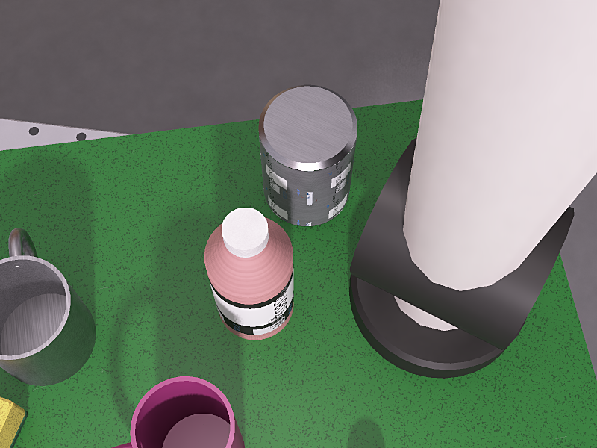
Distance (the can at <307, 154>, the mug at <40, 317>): 10 inches
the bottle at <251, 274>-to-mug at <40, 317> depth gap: 4 inches
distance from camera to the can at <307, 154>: 24 inches
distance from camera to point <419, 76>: 61 inches
